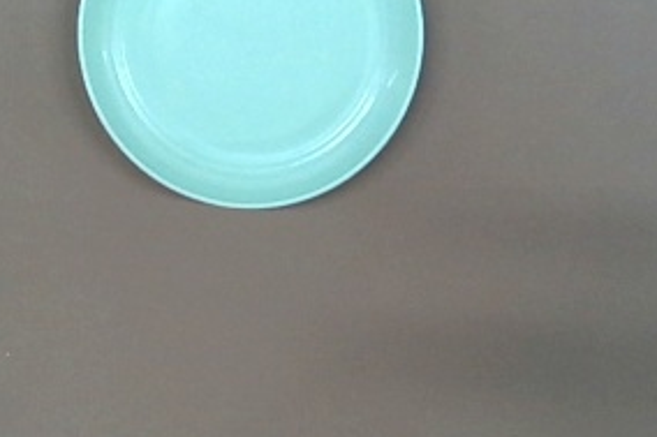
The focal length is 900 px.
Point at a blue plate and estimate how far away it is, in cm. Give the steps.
Pixel: (251, 12)
Edges: (79, 34), (422, 34)
Size in pixels = 422 - 79 = 343 px
Real size ~ 19.8 cm
Depth = focal length * real size / size in pixels = 900 * 19.8 / 343 = 52.0 cm
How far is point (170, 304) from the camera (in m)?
0.582
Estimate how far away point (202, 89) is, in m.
0.544
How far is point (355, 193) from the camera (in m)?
0.562
